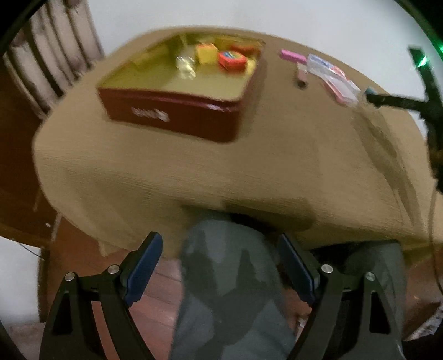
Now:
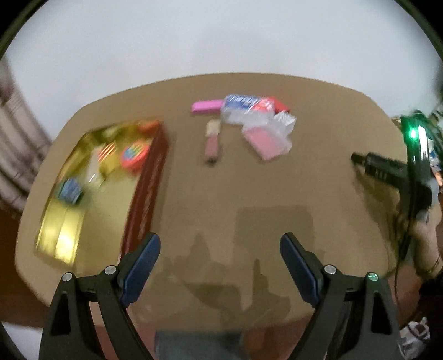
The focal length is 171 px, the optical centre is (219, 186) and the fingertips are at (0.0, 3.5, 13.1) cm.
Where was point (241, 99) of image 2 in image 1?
[322, 60]
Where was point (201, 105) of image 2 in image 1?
[289, 53]
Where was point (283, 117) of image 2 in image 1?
[352, 83]
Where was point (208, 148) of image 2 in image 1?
[300, 75]
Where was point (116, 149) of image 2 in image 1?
[213, 49]
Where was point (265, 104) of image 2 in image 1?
[339, 70]
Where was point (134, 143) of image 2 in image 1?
[230, 51]
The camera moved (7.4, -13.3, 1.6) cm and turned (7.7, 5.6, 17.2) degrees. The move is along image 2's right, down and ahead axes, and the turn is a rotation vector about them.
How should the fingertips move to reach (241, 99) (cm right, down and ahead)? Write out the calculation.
Match in image 1: (322, 60)
Lens distortion: too large to triangulate
Estimated depth ~ 28.4 cm
Right of the camera ~ 4.0 cm
Down from the camera ~ -16.3 cm
Offset = (right, down, depth) - fingertips = (4.0, -16.3, 28.4) - (0.0, 3.5, 13.1) = (4.0, -19.8, 15.3) cm
Between the fingers? no
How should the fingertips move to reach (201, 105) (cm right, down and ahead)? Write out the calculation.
Match in image 1: (289, 53)
Lens distortion: too large to triangulate
Estimated depth ~ 31.0 cm
Right of the camera ~ -3.6 cm
Down from the camera ~ -16.1 cm
Offset = (right, down, depth) - fingertips = (-3.6, -16.1, 31.0) - (0.0, 3.5, 13.1) = (-3.6, -19.6, 17.9) cm
Between the fingers? no
